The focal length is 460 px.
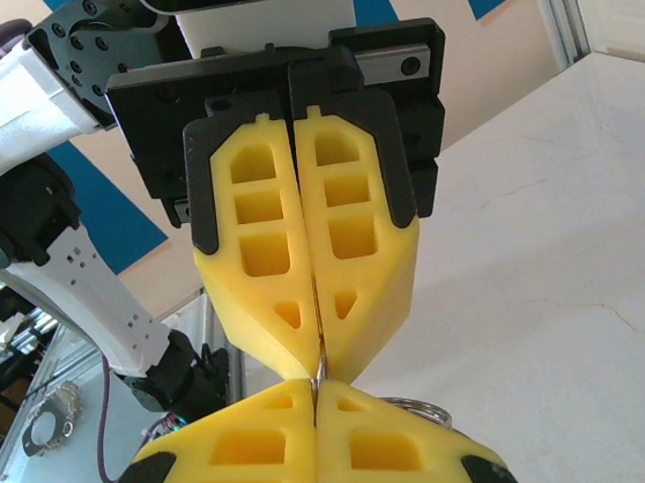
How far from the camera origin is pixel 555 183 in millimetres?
573

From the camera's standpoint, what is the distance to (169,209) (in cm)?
16.5

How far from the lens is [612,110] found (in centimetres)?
61.0

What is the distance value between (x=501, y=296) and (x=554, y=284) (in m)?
0.05

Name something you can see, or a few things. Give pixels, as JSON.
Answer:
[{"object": "wire", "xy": [317, 371]}]

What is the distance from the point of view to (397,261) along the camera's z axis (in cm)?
10.0

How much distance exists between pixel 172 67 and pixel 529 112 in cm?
70.4

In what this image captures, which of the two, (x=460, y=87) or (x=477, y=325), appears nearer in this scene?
(x=477, y=325)

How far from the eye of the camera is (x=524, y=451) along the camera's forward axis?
0.38 metres

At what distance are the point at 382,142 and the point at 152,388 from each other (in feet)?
1.70

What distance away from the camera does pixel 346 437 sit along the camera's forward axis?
0.07 meters

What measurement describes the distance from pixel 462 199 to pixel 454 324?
0.707ft

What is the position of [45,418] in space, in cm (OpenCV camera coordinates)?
(-53.2, 34.1, 85.3)

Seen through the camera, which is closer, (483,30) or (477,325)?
(477,325)

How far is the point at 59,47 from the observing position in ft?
0.73

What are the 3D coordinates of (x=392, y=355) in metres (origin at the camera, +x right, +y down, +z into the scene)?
(0.080, 0.131, 0.525)

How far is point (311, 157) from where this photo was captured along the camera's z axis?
110 mm

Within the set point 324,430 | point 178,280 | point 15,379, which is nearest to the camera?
point 324,430
